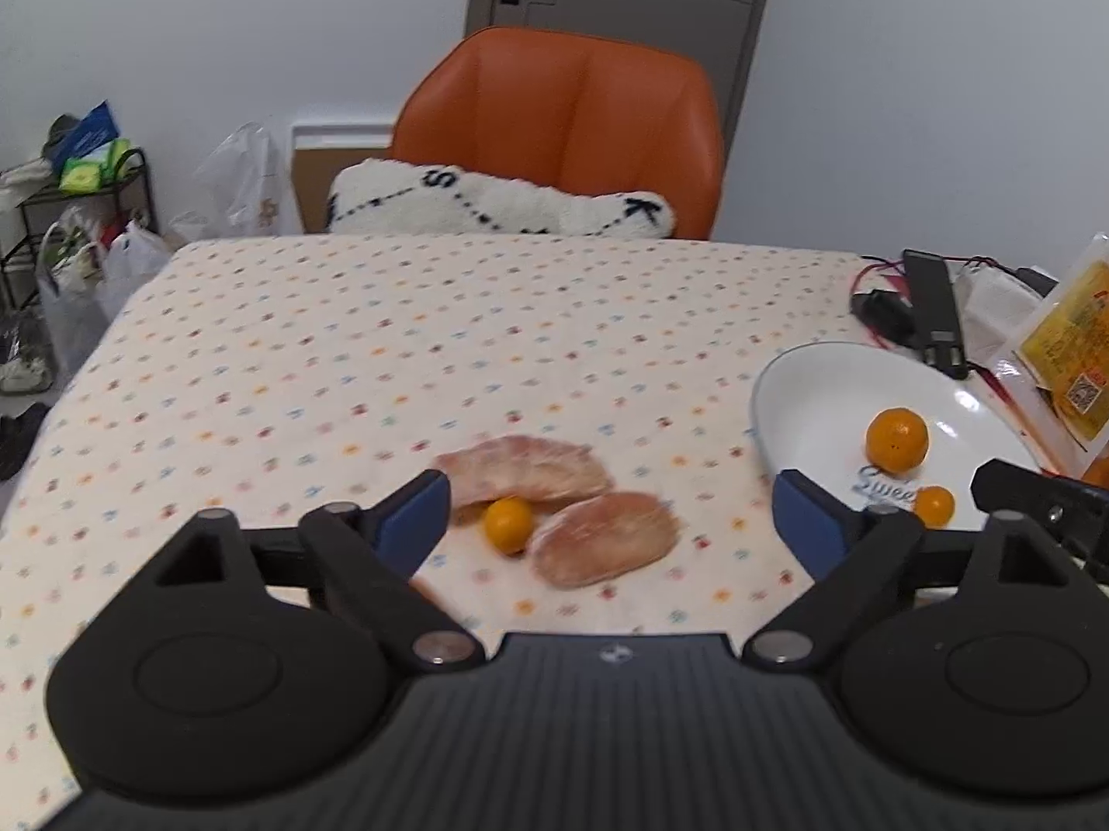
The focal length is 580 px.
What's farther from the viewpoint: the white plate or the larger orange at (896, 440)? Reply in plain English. For the white plate versus the larger orange at (896, 440), the deeper object is the white plate.
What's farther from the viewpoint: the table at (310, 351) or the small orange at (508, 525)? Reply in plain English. For the table versus the small orange at (508, 525), the deeper object is the table.
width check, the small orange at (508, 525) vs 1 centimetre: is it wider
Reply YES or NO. YES
